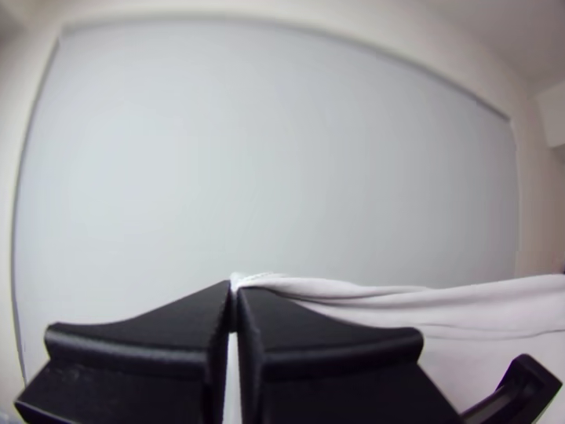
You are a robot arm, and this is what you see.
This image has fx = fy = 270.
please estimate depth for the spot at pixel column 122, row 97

From where the picture was taken, the spot at pixel column 122, row 97 is about 57.1 cm away.

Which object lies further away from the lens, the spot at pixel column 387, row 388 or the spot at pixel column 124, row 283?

Comparing the spot at pixel column 387, row 388 with the spot at pixel column 124, row 283, the object at greater depth is the spot at pixel column 124, row 283.

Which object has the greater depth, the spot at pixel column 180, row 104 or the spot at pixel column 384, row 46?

Of the spot at pixel column 180, row 104 and the spot at pixel column 384, row 46, the one sitting further away is the spot at pixel column 384, row 46.

